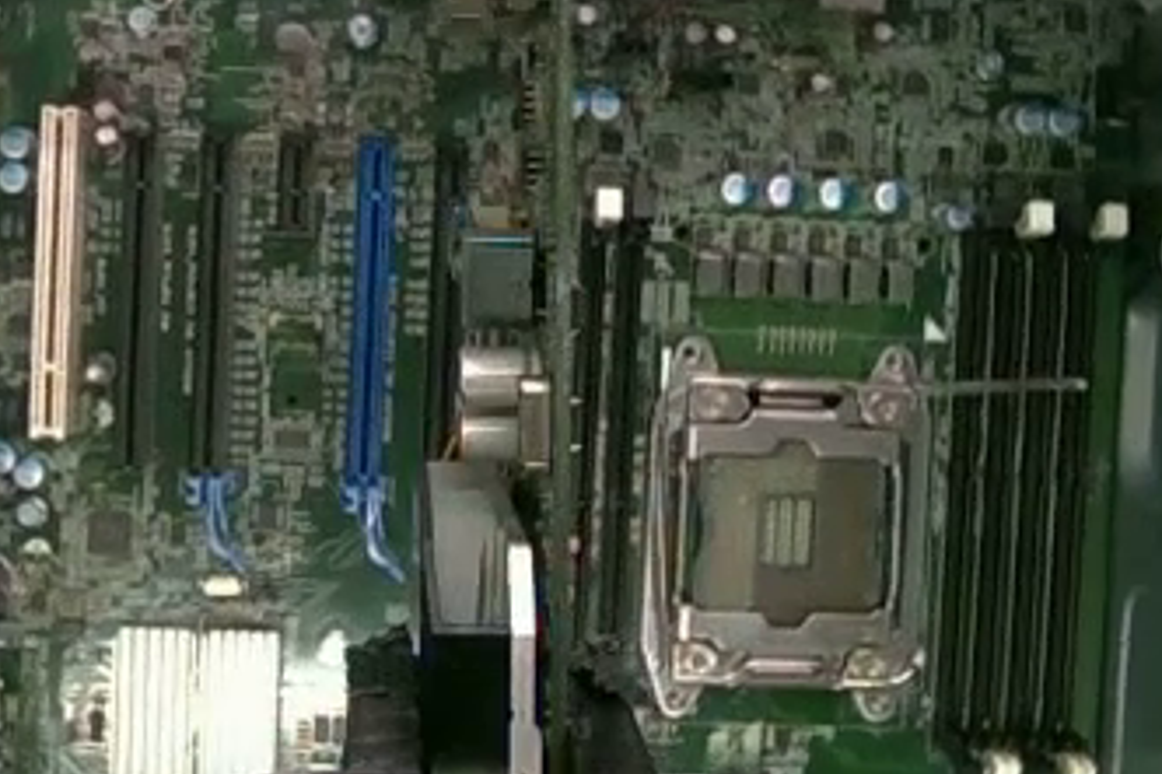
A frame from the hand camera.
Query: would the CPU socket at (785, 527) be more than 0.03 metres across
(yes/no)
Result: yes
